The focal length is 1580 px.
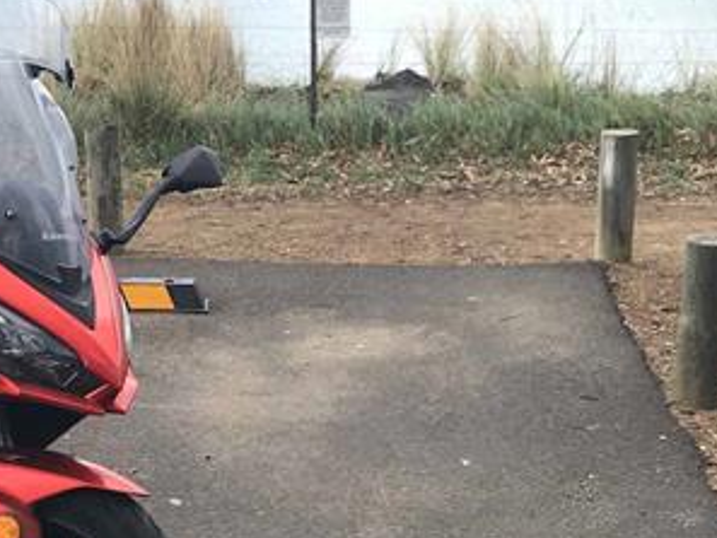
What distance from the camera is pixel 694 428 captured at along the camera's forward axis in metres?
5.42

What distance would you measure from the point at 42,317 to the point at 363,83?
34.0 ft

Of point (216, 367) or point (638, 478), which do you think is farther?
point (216, 367)

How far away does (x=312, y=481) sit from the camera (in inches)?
194

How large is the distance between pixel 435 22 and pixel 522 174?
4.27 m

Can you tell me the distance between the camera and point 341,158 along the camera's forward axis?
10332mm

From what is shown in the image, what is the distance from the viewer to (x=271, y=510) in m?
4.70

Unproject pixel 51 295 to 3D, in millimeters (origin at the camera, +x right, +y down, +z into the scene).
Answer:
(-542, 47, 2768)

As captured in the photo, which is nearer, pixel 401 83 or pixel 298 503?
pixel 298 503

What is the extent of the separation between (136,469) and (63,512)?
2.15 meters

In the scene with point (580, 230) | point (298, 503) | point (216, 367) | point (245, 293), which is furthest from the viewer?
point (580, 230)

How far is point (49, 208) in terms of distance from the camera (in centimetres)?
286

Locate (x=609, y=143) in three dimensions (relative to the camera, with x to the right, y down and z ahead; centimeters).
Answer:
(113, -57, 731)

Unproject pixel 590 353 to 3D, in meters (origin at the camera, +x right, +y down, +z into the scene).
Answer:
(0.88, 0.32, 6.17)

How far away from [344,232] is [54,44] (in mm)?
5342

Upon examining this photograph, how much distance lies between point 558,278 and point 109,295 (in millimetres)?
4499

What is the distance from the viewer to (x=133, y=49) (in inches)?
473

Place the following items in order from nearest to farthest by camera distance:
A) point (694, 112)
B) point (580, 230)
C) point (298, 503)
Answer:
point (298, 503) → point (580, 230) → point (694, 112)

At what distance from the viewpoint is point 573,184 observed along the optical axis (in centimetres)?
989

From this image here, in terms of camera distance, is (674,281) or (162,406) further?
(674,281)

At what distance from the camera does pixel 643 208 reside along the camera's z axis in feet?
30.2

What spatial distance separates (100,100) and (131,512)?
8.44m

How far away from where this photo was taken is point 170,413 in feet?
18.0
